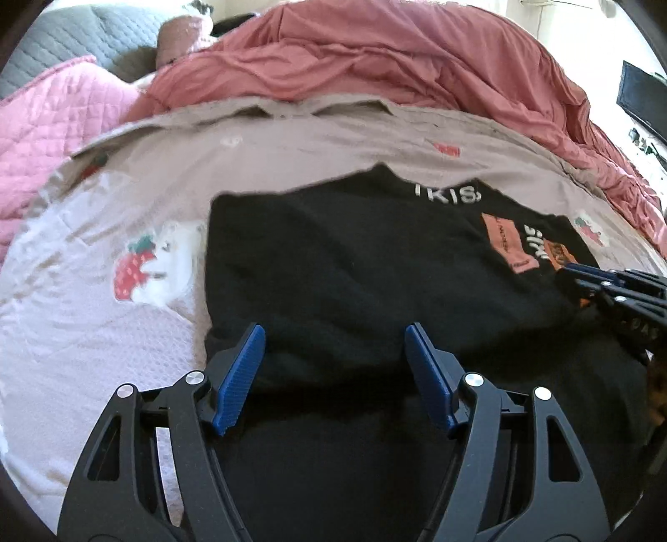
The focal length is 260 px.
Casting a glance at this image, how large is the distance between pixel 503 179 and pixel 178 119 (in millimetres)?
520

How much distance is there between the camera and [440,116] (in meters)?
0.428

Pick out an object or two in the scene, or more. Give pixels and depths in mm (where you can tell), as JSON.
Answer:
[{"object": "beige sheet", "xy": [291, 146], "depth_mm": 303}, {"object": "dark screen", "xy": [642, 99]}, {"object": "black T-shirt", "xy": [345, 267], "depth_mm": 139}, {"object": "pink quilted pillow", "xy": [54, 124]}, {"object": "rumpled red duvet", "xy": [396, 62], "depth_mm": 407}, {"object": "grey headboard", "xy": [84, 37]}]

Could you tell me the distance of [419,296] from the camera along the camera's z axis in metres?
0.132

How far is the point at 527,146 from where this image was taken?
0.409 metres

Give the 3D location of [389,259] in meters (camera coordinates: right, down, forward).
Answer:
(0.033, -0.004, 0.148)

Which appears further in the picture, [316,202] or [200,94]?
[200,94]

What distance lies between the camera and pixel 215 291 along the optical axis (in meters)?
0.138

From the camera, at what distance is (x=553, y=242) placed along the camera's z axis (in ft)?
0.661

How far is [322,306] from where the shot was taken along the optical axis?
0.406 feet

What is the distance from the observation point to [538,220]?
0.761ft

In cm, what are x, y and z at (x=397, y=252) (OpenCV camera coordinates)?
(4.0, -0.9, 15.5)

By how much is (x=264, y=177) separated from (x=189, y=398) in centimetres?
23.1

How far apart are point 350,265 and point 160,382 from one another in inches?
4.99

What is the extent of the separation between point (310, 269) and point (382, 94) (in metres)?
0.499

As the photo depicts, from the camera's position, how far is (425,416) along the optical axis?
9.9cm

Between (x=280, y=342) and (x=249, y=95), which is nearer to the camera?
(x=280, y=342)

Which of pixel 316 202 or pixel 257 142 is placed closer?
pixel 316 202
